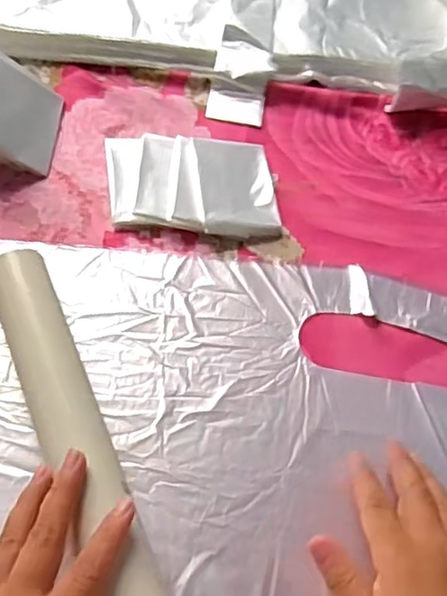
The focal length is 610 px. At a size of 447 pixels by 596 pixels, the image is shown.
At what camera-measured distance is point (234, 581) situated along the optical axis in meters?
0.354

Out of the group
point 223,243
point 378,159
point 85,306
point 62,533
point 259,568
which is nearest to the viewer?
point 62,533

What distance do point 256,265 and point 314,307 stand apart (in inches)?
2.12

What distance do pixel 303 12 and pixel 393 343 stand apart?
1.106 ft

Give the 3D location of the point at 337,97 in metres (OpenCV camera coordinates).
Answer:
(0.101, -0.177, 0.550)

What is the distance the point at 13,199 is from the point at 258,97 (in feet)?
0.753

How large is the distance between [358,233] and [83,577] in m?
0.322

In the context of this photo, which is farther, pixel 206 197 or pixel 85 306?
pixel 206 197

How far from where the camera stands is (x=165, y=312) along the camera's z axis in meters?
0.435

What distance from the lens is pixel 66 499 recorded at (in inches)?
12.66

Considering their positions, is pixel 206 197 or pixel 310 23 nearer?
pixel 206 197

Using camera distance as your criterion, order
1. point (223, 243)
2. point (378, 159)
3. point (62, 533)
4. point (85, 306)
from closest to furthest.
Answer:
point (62, 533), point (85, 306), point (223, 243), point (378, 159)

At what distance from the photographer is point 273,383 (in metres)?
0.418

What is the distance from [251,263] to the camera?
463 millimetres

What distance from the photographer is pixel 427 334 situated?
450mm

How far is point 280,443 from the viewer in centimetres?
39.9

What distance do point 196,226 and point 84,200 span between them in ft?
0.298

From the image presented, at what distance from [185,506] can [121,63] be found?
1.260ft

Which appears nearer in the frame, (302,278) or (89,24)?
(302,278)

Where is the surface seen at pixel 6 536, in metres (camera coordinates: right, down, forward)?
(-0.115, 0.126, 0.321)

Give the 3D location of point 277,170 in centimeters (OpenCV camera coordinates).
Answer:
(4.5, -10.5, 51.3)

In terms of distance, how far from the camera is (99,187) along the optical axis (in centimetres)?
48.4

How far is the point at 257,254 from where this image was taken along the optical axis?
18.43 inches
